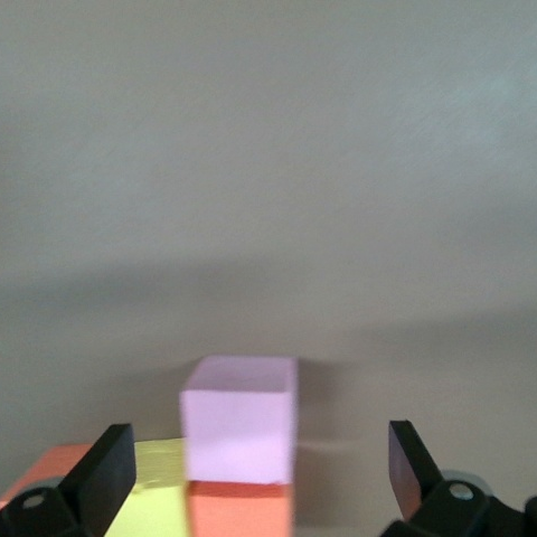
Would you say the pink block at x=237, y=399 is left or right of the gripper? Relative to the end effector, the pink block at x=237, y=399 falls on the left.
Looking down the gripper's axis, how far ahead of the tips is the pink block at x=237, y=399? In the gripper's forward direction, the gap from the tips to the pink block at x=237, y=399 measures 84 mm.
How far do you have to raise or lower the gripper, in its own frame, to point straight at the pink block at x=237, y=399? The up/down move of the end effector in its own frame that lines it up with the pink block at x=237, y=399 is 25 mm down.
